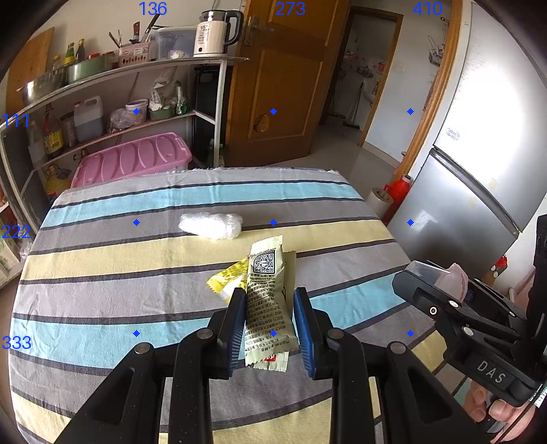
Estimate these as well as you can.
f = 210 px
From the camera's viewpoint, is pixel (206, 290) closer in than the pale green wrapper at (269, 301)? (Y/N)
N
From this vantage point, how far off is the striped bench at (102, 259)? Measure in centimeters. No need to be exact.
19 cm
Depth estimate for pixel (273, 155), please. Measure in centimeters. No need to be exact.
140 cm
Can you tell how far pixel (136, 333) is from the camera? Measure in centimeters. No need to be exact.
15 cm
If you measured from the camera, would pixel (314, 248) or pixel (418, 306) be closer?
pixel (418, 306)
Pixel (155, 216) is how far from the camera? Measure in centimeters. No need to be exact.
25 cm
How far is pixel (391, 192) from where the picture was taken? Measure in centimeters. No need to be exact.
107 cm
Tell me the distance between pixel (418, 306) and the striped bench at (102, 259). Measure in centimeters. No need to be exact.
31 cm
